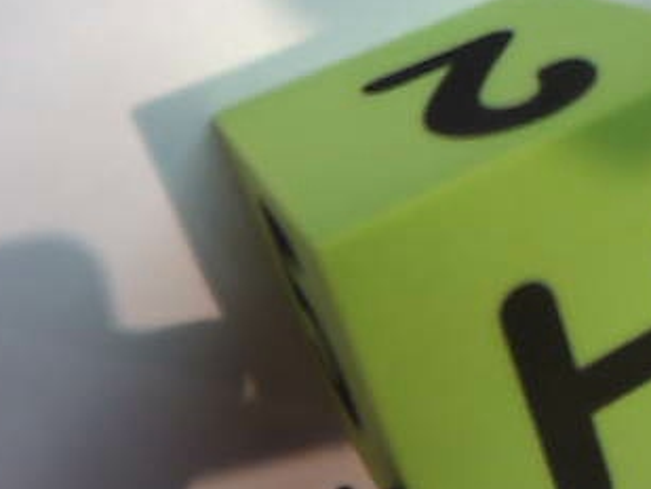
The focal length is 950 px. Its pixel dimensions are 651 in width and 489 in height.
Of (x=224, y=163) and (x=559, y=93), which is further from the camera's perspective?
(x=224, y=163)

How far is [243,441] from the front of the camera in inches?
5.82

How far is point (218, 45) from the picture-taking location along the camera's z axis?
12.6 centimetres

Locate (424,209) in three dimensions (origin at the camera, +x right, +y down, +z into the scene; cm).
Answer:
(0.9, -0.3, 8.4)

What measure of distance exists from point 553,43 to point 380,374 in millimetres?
44

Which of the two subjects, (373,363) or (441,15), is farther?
(441,15)

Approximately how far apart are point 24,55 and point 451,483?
0.235 feet

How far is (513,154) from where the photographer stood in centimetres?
8.4

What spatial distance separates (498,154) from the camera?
0.279 ft

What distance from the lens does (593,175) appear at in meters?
0.087

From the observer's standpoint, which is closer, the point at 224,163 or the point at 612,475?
the point at 612,475

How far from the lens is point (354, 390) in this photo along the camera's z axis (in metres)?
0.099

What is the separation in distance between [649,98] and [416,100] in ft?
0.095

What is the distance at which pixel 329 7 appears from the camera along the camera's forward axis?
5.04 inches

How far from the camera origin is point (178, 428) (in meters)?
0.144

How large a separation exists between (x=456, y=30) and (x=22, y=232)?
0.061 m

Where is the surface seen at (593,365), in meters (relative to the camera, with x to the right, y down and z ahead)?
(0.027, 0.012, 0.094)

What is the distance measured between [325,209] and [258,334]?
2.23 inches

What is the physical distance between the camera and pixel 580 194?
87 mm

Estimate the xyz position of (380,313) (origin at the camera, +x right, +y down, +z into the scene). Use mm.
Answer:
(5, 6, 86)
